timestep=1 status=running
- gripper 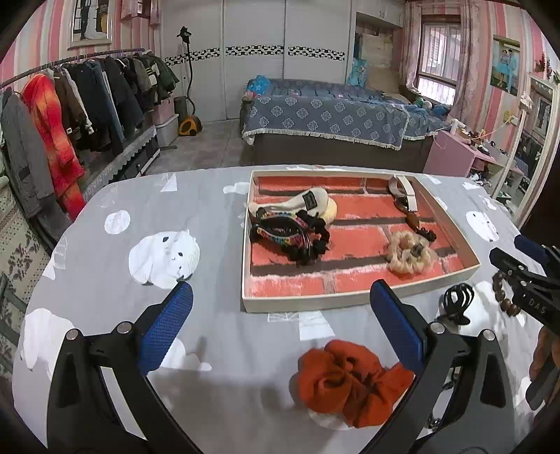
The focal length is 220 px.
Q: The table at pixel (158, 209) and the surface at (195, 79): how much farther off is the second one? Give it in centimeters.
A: The surface at (195, 79) is 227.7 centimetres farther back.
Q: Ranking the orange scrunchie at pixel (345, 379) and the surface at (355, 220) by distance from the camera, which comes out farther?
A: Probably the surface at (355, 220).
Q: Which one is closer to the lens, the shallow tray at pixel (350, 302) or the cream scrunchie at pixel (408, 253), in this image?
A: The shallow tray.
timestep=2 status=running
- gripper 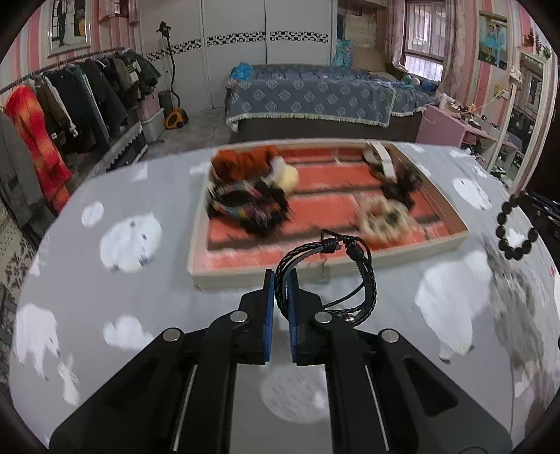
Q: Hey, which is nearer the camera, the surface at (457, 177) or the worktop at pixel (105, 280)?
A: The worktop at pixel (105, 280) is closest.
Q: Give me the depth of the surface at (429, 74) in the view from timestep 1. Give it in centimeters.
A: 208.7 centimetres or so.
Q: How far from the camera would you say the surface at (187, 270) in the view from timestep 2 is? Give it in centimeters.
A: The surface at (187, 270) in the view from timestep 2 sits about 21.5 centimetres away.
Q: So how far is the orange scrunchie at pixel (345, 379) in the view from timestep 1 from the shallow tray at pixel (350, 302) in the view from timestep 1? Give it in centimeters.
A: About 9.3 centimetres apart.
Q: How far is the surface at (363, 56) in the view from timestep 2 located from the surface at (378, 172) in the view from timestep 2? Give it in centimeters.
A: roughly 364.1 centimetres
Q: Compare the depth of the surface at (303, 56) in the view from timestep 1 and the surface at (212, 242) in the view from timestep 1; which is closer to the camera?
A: The surface at (212, 242) in the view from timestep 1, by the look of it.
